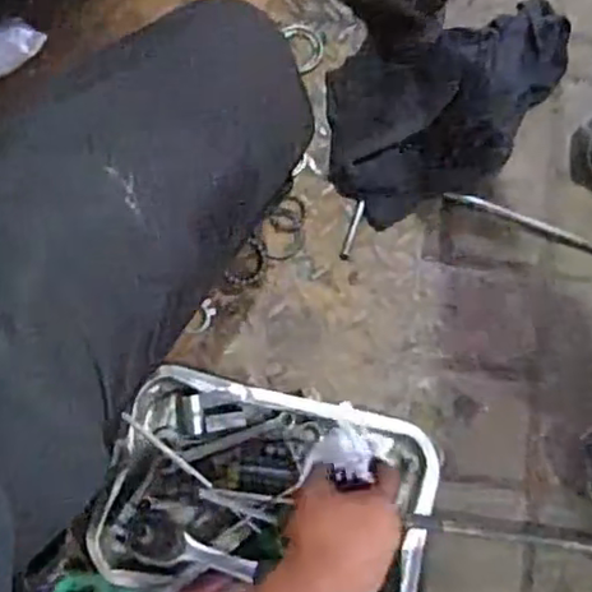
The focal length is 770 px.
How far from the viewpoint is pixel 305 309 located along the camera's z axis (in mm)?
804

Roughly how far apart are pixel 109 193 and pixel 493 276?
1.591 feet

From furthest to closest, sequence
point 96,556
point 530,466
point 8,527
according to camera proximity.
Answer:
1. point 530,466
2. point 96,556
3. point 8,527

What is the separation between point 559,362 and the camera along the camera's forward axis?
80.9 cm

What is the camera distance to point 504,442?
786 mm

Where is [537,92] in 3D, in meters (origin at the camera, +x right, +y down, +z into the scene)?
(0.260, -0.221, 0.834)

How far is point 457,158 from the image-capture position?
0.797 m

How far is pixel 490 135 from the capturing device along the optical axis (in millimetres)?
787

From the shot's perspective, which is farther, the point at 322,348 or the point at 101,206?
the point at 322,348

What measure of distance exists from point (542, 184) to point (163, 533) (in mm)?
526

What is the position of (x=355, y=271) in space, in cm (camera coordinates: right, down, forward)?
(6.1, -2.7, 81.5)

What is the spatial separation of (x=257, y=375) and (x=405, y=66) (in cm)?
35.6

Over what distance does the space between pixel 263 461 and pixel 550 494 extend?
293mm

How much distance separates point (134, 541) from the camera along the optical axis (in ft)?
2.426

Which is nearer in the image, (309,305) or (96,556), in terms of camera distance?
(96,556)

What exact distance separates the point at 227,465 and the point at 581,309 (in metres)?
0.395

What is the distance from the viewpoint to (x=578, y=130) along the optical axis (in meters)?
0.814

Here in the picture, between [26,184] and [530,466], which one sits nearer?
[26,184]

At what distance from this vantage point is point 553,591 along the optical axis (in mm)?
784

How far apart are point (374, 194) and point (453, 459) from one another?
0.277 meters

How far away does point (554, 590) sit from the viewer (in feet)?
2.572

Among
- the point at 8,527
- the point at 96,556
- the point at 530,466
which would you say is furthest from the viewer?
the point at 530,466

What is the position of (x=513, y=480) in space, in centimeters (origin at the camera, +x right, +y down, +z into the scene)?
(21.0, 17.7, 78.8)
